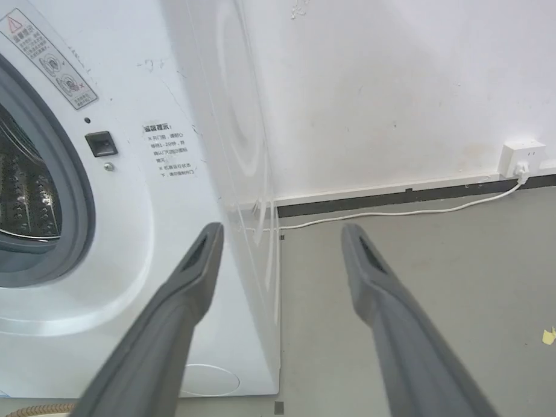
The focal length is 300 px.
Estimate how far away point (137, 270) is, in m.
0.350
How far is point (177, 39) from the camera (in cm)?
20.6
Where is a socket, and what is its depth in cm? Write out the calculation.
Pixel: (524, 151)
Endpoints: (500, 160), (545, 156)
Size in the image = √((545 - 500)² + (160 - 156)²) = 45 px
Actual size ≈ 11.7 cm
Depth = focal length × actual size / size in the image = 300 × 11.7 / 45 = 78.0 cm
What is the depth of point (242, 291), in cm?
34.1
